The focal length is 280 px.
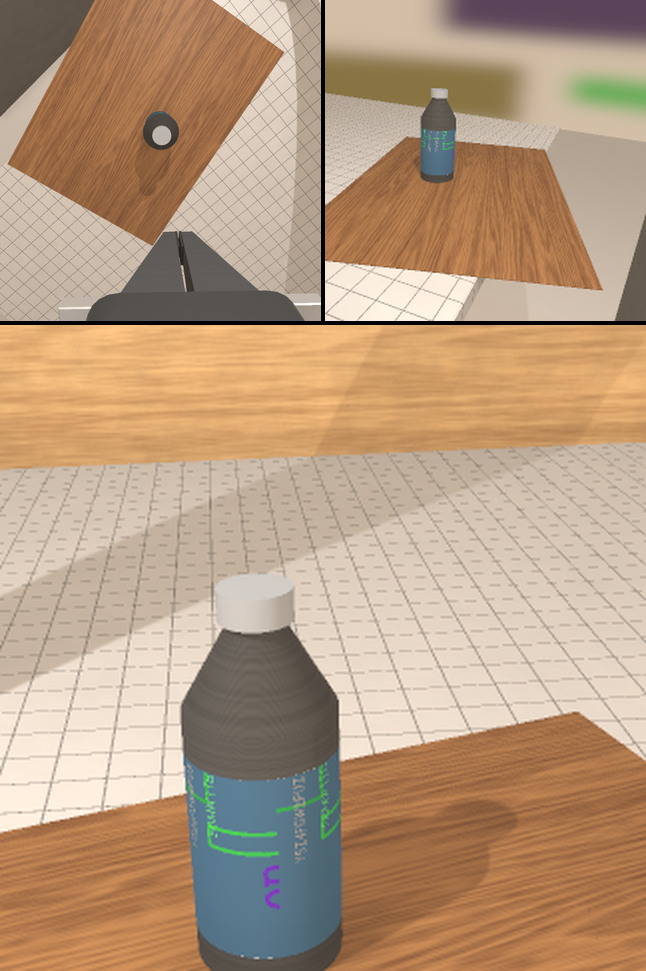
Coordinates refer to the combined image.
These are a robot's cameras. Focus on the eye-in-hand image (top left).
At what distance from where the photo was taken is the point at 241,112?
0.599 m

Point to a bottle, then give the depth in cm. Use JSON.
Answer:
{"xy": [161, 131], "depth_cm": 43.9}

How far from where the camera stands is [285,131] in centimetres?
61.1

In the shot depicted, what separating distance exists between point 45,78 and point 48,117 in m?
0.923

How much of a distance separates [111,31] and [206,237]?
0.495 meters

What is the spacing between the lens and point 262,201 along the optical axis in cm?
64.4

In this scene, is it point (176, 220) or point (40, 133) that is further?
point (176, 220)

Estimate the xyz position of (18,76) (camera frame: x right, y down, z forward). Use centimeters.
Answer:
(-60.9, -35.9, 119.8)

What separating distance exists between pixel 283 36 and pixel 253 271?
533 millimetres

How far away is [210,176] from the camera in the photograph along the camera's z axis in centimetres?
62.9

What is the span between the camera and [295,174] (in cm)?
63.2

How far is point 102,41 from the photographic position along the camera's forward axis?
56.3cm

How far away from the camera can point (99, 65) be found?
57.2 cm

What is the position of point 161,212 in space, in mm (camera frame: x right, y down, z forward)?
(2, 119, 643)

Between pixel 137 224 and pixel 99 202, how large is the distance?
0.329ft

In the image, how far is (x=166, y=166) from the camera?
2.036 ft
